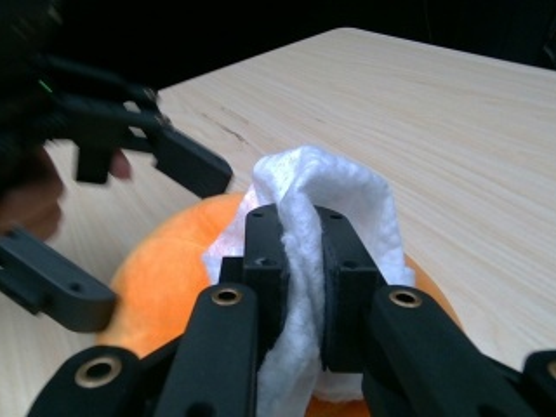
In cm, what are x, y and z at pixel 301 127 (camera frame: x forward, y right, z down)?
(39.3, 2.4, -8.4)

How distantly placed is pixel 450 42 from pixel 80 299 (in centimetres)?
164.6

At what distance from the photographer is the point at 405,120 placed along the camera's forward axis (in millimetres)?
386

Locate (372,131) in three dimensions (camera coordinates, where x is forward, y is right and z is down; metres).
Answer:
(0.376, 0.092, -0.076)

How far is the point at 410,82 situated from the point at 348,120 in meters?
0.12

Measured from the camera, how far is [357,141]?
1.194 ft

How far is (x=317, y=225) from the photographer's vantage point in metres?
0.09

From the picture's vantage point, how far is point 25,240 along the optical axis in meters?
0.11

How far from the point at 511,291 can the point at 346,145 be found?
187 mm

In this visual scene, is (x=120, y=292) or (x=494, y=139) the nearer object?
(x=120, y=292)

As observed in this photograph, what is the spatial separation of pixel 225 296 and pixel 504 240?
243 mm

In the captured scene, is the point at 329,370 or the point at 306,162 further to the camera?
the point at 306,162

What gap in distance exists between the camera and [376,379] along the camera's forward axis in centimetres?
6.7

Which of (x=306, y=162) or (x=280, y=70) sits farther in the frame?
(x=280, y=70)

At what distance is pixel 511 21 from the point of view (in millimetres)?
1350

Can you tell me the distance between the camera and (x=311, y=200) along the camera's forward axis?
109 millimetres

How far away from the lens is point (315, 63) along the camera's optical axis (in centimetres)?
53.1
